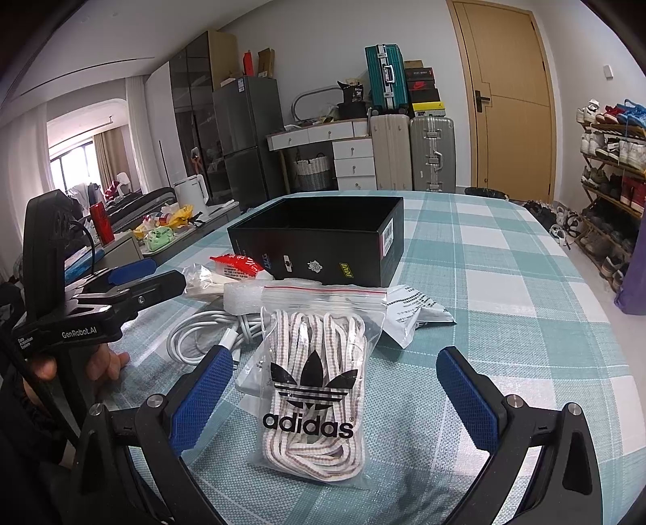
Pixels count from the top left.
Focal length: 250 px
- Given 3 inches, is the spot at column 416, row 349 nearer the camera than that? (yes/no)
- no
- Do you have the table in sight? (yes/no)
- yes
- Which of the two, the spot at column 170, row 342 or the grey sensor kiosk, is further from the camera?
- I don't see any grey sensor kiosk in this image.
